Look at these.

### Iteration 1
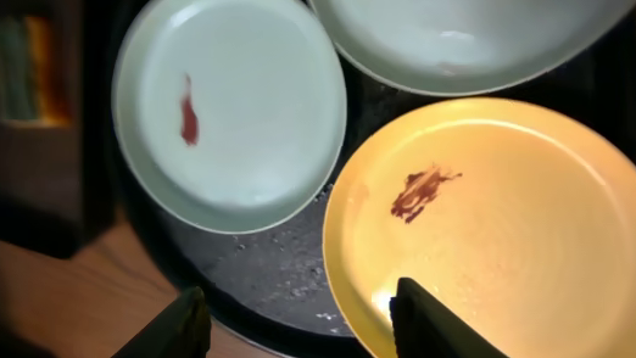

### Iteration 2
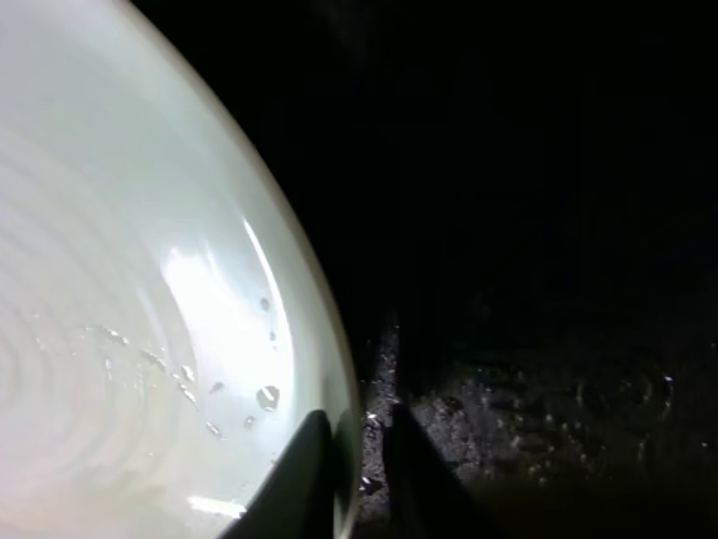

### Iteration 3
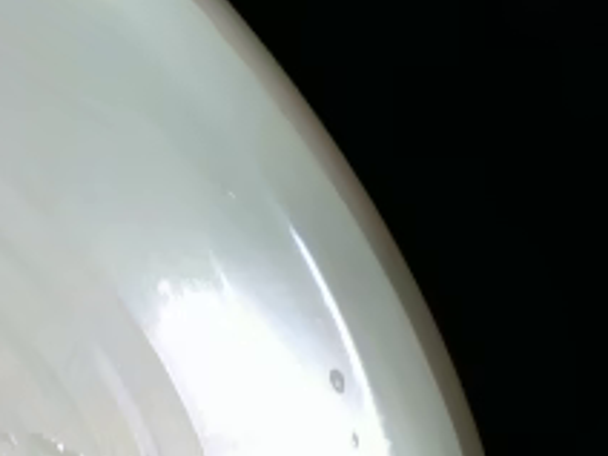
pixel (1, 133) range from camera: 10 centimetres
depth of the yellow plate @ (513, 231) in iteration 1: 25 centimetres
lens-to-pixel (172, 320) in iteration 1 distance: 7 centimetres
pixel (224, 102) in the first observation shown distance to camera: 29 centimetres
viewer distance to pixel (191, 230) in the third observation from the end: 32 centimetres
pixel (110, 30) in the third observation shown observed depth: 10 centimetres
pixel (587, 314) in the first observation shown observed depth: 24 centimetres
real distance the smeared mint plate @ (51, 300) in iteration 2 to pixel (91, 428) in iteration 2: 3 centimetres
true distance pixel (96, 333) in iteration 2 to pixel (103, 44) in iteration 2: 6 centimetres
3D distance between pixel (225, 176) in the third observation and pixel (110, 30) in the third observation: 2 centimetres
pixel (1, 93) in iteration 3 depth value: 10 centimetres
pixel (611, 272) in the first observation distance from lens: 23 centimetres
